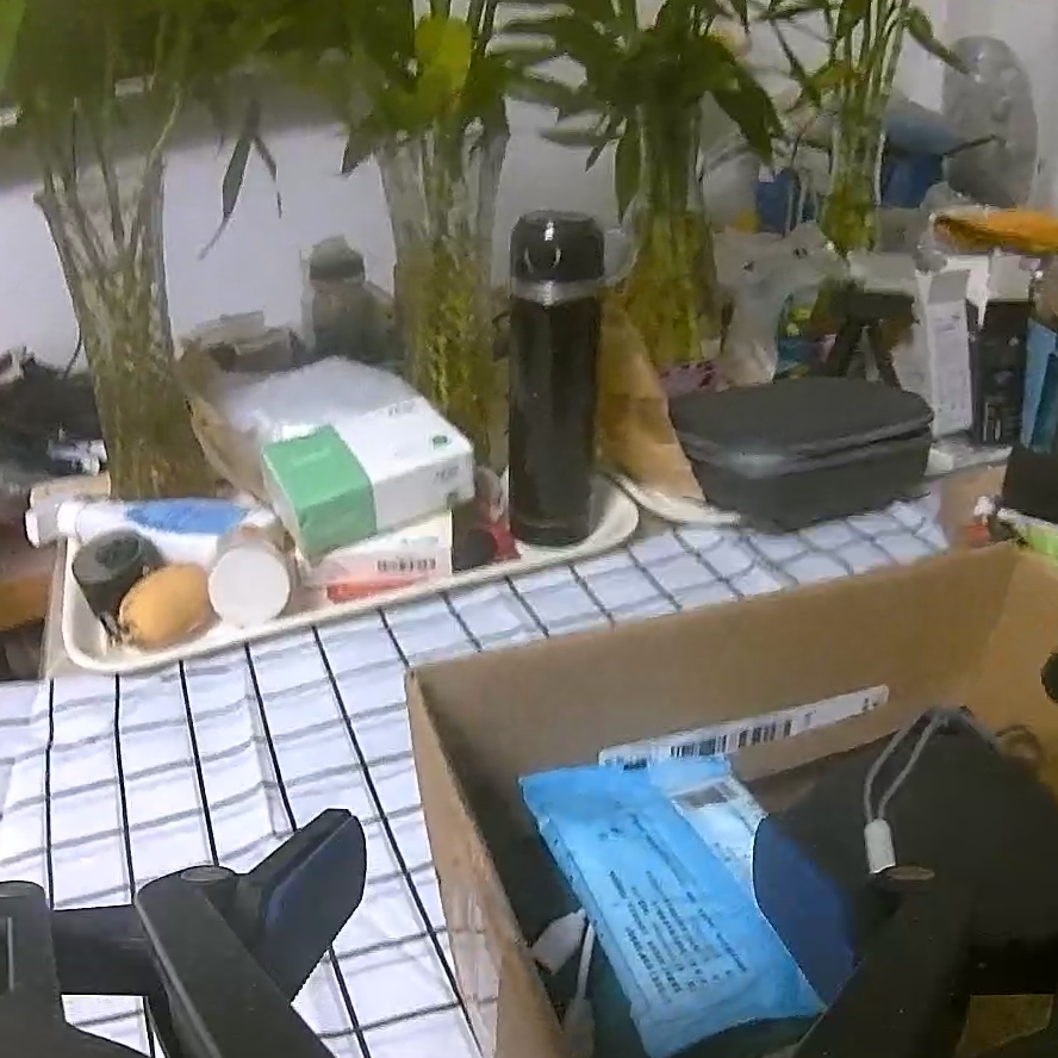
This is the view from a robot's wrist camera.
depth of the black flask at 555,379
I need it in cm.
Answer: 59.4 cm
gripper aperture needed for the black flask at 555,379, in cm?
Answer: 6.2 cm
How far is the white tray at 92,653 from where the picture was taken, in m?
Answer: 0.536 m
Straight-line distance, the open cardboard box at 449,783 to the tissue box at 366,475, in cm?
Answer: 38.4 cm
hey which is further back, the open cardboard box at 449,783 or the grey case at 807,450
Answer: the grey case
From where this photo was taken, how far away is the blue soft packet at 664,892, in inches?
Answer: 10.0 in
